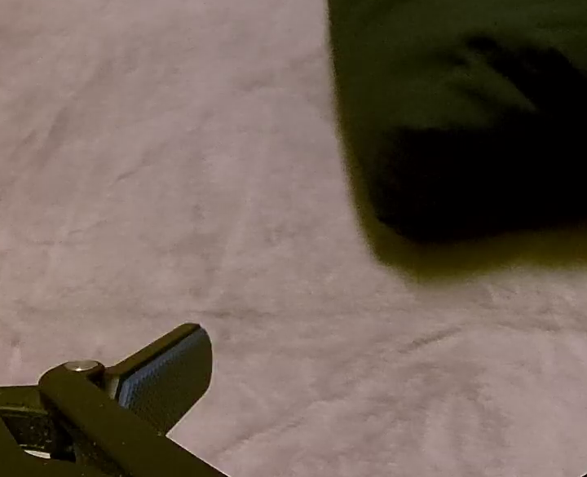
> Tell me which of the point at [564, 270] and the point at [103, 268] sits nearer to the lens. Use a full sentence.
Out of the point at [564, 270] and the point at [103, 268], closest to the camera is the point at [564, 270].
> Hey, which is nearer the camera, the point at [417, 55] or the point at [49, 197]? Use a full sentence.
Weighing the point at [417, 55] against the point at [49, 197] for camera distance, the nearer is the point at [417, 55].
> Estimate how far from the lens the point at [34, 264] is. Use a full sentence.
The depth of the point at [34, 264] is 0.32 metres.
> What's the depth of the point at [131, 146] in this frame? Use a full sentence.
Measured from the camera, the point at [131, 146] is 0.35 metres away.
